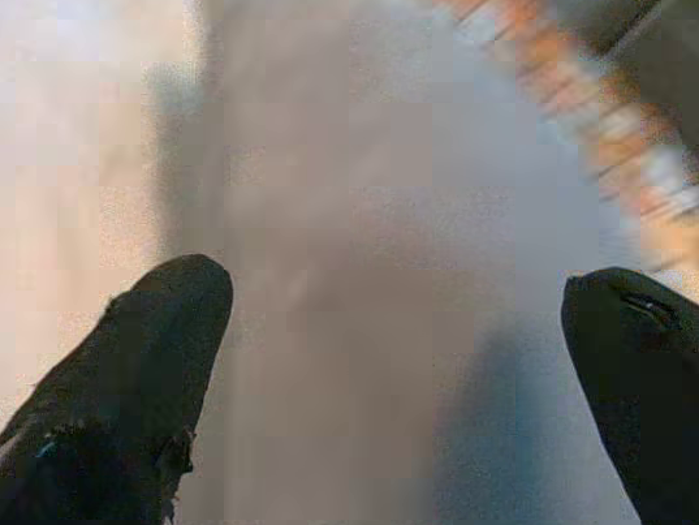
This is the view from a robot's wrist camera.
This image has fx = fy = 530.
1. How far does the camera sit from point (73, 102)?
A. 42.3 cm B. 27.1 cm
B
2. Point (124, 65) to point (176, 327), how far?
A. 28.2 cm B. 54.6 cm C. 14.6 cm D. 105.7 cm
A
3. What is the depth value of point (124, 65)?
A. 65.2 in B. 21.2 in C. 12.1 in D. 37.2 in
C
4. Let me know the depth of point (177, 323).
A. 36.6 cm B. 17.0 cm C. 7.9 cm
C
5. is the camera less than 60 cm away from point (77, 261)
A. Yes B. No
A
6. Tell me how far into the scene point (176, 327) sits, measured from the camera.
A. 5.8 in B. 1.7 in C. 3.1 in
C
